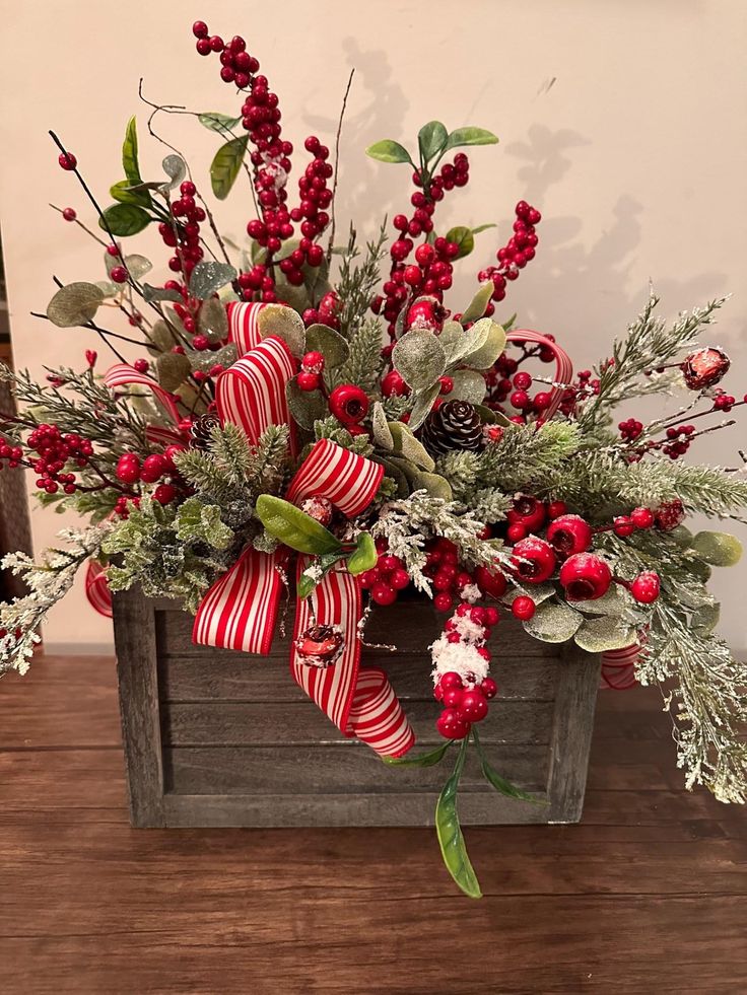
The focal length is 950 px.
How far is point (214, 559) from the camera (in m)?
0.560
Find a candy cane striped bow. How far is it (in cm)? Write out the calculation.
Location: (260, 572)
Opposite edges: (239, 304), (345, 733)
Size in pixels = sqrt((345 - 239)**2 + (733 - 304)**2) = 442 px
True size ~ 25.8 cm
Distance = focal length * true size / size in pixels = 950 * 25.8 / 442 = 55.5 cm
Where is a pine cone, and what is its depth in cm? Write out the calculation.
Location: (453, 428)
Opposite edges: (420, 437), (479, 420)
Size in pixels = sqrt((479 - 420)**2 + (437 - 420)**2) = 61 px
True size ~ 3.8 cm
Distance = focal length * true size / size in pixels = 950 * 3.8 / 61 = 59.2 cm
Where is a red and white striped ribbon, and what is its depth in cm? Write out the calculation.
Location: (559, 365)
Opposite edges: (529, 329), (562, 399)
Size in pixels = sqrt((562 - 529)**2 + (399 - 329)**2) = 77 px
True size ~ 5.3 cm
Distance = focal length * true size / size in pixels = 950 * 5.3 / 77 = 65.4 cm
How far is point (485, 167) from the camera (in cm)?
79.3
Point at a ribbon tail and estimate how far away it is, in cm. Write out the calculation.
Location: (347, 679)
Opposite edges: (302, 557), (384, 756)
Size in pixels = sqrt((384 - 302)**2 + (756 - 557)**2) = 215 px
True size ~ 12.9 cm
Distance = focal length * true size / size in pixels = 950 * 12.9 / 215 = 57.0 cm
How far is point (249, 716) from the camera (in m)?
0.629
